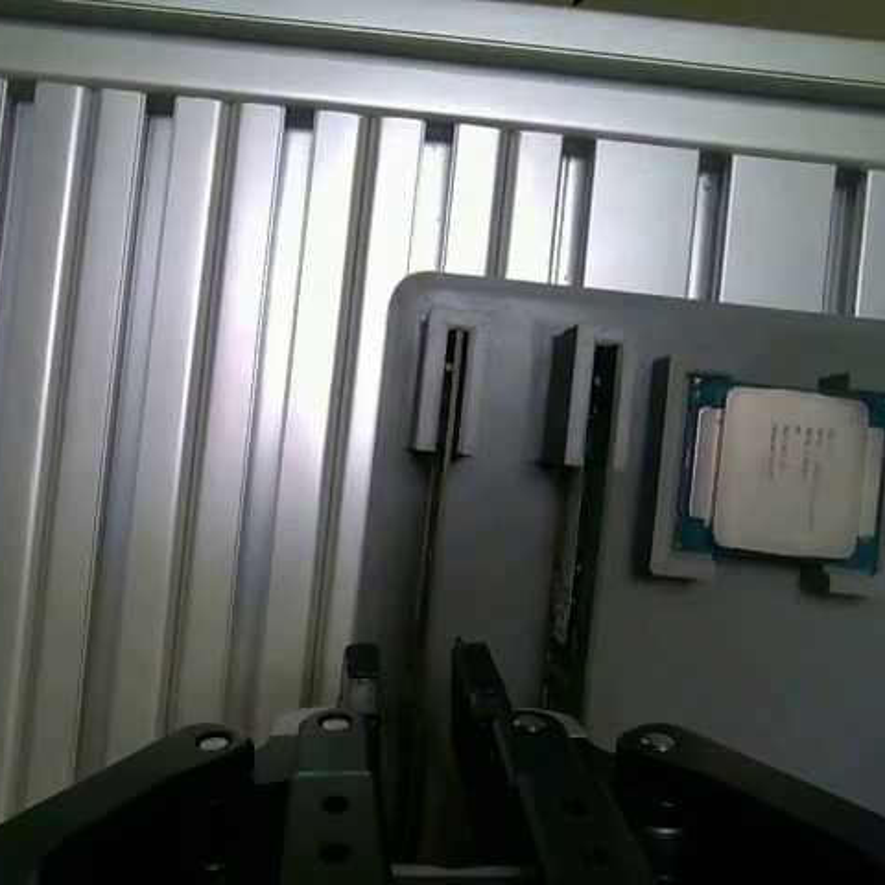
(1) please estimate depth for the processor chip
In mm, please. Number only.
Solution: 184
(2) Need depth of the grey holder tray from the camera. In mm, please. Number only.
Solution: 196
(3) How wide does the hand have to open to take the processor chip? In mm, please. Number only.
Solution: 39
